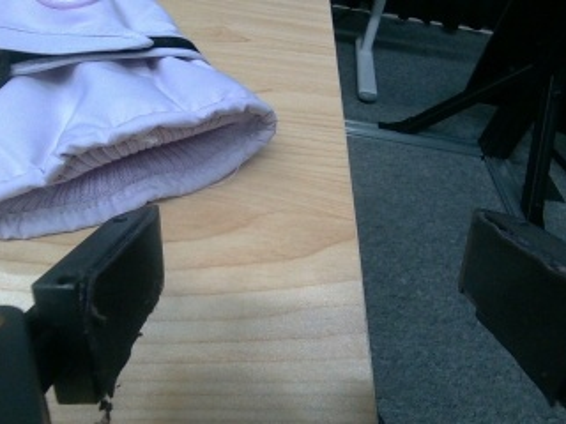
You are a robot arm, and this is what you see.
the spot at <351, 145> vs the spot at <207, 251>, which is further away
Answer in a sentence.
The spot at <351, 145> sits farther back.

For the log: distance between the spot at <527, 338> and the spot at <39, 242>? I need it in meters. Tell me briefly.
Just about 0.145 metres.

Calculate the distance from the spot at <363, 350> to the spot at <526, 80>. I need it in meters. Tell me briefly.
Approximately 1.192 metres.

How much distance separates the camera from the spot at <39, 242>? I need it in meters. Tell me briefly.
About 0.132 metres.

Along the viewing direction, how far away is the spot at <451, 257>? I need it in meters. Answer in a sentence.
I'd estimate 0.971 metres.

Between the spot at <527, 338> and the spot at <363, 350>, which is further from where the shot was taken? Answer in a sentence.
My answer is the spot at <363, 350>.

distance from the spot at <351, 145> to the spot at <207, 251>? I need it in meters. Tell me briefly.
roughly 1.121 metres

